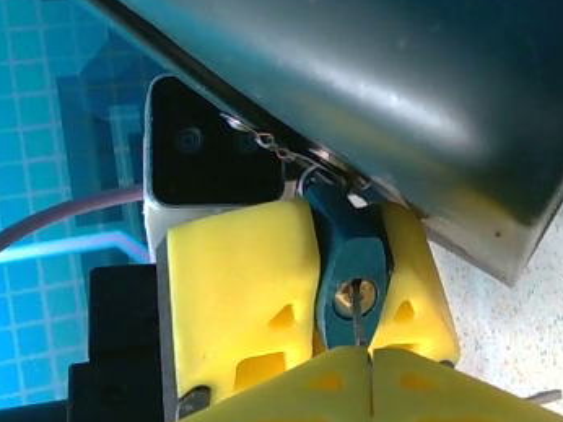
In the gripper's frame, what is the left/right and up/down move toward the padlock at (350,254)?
Left by 0.4 cm, up by 0.2 cm.

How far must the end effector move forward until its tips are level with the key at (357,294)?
2.8 cm.

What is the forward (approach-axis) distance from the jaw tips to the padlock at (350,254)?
2.8 cm.

